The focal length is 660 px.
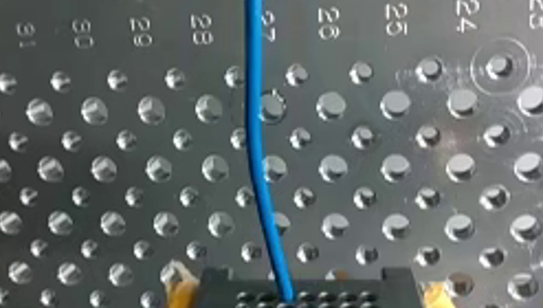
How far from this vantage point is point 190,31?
0.698ft

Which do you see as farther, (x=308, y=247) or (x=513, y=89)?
(x=308, y=247)

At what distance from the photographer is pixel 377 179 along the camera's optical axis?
0.211 meters

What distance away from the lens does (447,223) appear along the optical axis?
0.212 m

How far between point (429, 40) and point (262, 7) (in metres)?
0.051

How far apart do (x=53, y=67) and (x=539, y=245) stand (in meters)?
0.168

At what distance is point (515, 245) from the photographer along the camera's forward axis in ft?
0.678

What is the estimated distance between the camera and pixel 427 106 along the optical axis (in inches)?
7.96

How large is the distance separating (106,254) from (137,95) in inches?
2.37

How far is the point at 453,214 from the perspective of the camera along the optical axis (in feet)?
0.685

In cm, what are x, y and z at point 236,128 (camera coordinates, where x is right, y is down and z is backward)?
(-1.1, -0.8, -21.7)

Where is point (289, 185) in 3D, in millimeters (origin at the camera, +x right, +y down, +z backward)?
(6, 11, -218)

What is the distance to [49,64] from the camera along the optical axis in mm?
226

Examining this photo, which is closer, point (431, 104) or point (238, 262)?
point (431, 104)

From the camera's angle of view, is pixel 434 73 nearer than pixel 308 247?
Yes

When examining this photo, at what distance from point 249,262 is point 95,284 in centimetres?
6.0

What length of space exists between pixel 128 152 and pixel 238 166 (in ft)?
0.126

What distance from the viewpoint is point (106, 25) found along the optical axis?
0.716 feet

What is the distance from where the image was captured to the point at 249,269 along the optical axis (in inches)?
9.02

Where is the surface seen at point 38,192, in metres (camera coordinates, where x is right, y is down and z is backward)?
(-0.083, 0.014, -0.240)

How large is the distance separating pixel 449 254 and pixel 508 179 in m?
0.031
